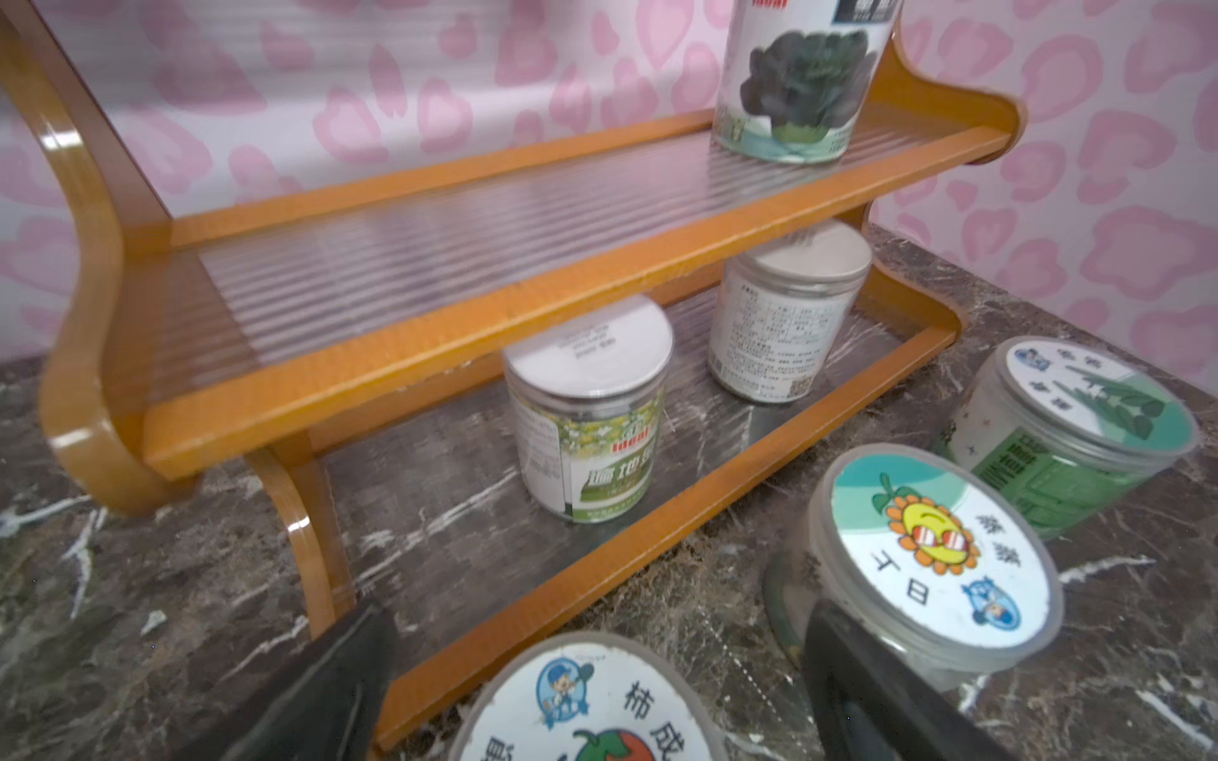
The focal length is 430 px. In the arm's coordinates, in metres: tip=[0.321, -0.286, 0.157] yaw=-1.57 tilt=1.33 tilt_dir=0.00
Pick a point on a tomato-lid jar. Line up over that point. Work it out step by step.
Tomato-lid jar: at (588, 705)
Where the gripper would land: (594, 697)
Offset right in the picture ≈ -0.001 m
Offset up in the picture ≈ -0.002 m
Picture right, in the arm's axes = (cos(yaw), sin(yaw)) = (cos(-1.57), sin(-1.57)) = (0.001, -1.000)
Picture up, in the arm's axes = (-sin(yaw), cos(yaw)) = (1.000, 0.001)
Move = offset right * picture right + offset up * picture up = -0.001 * (0.001, -1.000) + (-0.002) * (1.000, 0.001) = (-0.002, 0.001) m
New position = tip + move = (0.321, -0.286) + (-0.002, 0.001) = (0.319, -0.285) m
Distance to move = sqrt((-0.002)^2 + 0.001^2) = 0.002 m
Lined up already (within 0.02 m)? 0.002 < 0.02, so yes
